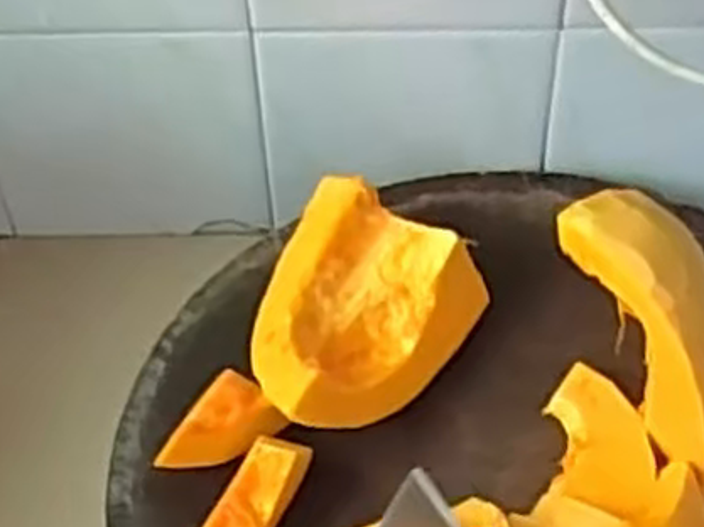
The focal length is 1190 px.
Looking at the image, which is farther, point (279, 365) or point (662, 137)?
point (662, 137)

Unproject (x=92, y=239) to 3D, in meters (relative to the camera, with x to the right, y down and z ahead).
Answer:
(-0.151, -0.014, 0.691)

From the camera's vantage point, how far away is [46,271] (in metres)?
0.677

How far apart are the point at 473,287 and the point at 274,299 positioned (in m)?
0.095

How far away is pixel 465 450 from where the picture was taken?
20.95 inches

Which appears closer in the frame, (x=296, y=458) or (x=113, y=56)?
(x=296, y=458)

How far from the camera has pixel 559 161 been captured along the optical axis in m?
0.636

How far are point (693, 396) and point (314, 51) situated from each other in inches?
9.89

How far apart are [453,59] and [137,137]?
0.174m

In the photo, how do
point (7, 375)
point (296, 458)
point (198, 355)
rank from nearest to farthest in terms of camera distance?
point (296, 458) < point (198, 355) < point (7, 375)

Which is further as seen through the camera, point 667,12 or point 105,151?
point 105,151

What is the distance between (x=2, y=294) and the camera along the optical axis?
66.5 centimetres

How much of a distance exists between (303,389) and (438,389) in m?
0.080

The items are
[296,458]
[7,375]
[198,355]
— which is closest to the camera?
[296,458]

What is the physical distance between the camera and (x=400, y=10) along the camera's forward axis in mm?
571

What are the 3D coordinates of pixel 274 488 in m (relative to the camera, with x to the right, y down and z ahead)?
(-0.033, 0.095, 0.499)

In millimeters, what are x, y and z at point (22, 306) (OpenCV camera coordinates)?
(-182, 24, 660)

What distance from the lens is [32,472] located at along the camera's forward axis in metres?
0.603

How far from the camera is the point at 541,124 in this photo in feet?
2.034

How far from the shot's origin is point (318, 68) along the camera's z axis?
0.598 m

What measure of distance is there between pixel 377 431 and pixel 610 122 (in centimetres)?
20.7

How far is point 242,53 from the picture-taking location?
585 millimetres

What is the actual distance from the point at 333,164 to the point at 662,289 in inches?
9.42
